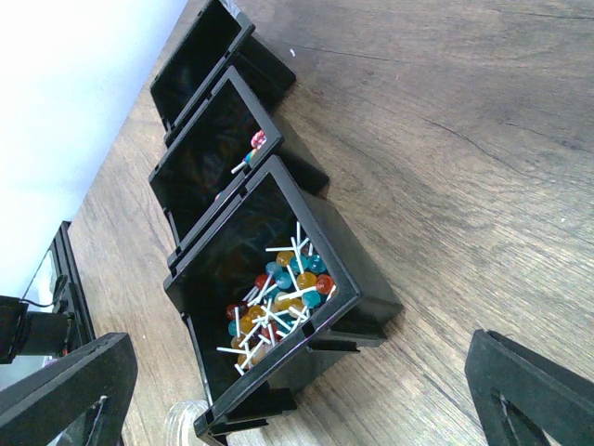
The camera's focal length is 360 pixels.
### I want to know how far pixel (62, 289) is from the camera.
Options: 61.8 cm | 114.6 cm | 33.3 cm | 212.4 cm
61.8 cm

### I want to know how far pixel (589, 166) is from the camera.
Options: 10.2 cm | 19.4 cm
19.4 cm

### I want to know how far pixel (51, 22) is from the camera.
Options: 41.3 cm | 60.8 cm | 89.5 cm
60.8 cm

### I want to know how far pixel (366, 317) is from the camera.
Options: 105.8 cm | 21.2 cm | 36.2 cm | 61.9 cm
21.2 cm

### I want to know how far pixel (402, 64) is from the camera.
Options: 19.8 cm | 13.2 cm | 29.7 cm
29.7 cm

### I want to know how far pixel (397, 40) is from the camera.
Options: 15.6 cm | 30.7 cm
30.7 cm

